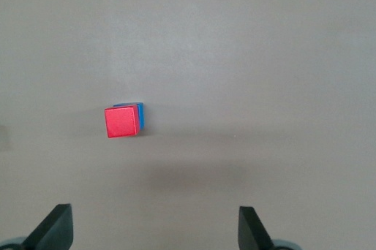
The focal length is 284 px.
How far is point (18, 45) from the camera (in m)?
0.555
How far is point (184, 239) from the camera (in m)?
0.592
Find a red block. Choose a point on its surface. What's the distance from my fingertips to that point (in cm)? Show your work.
Where the fingertips would meet: at (158, 212), depth ~ 16.4 cm
Red block: at (122, 121), depth ~ 47.0 cm
Forward = object depth - fingertip depth = 47.0 - 16.4 = 30.6 cm
Right of the fingertips ~ -7.9 cm
Down from the fingertips ~ -3.9 cm
Total distance = sqrt(forward**2 + right**2 + down**2) = sqrt(30.6**2 + (-7.9)**2 + (-3.9)**2) = 31.8 cm
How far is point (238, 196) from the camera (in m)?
0.582
